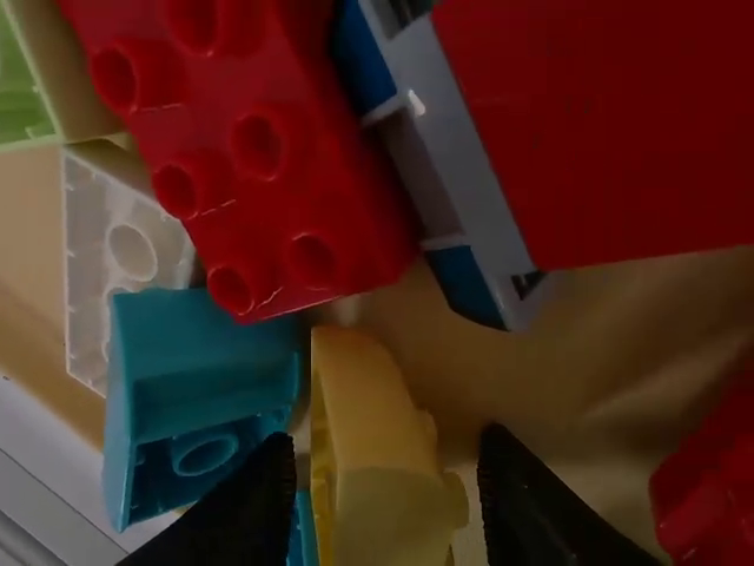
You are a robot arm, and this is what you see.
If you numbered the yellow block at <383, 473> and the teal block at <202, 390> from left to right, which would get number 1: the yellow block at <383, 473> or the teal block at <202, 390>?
the teal block
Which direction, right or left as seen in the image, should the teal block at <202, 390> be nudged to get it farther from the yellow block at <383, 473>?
left
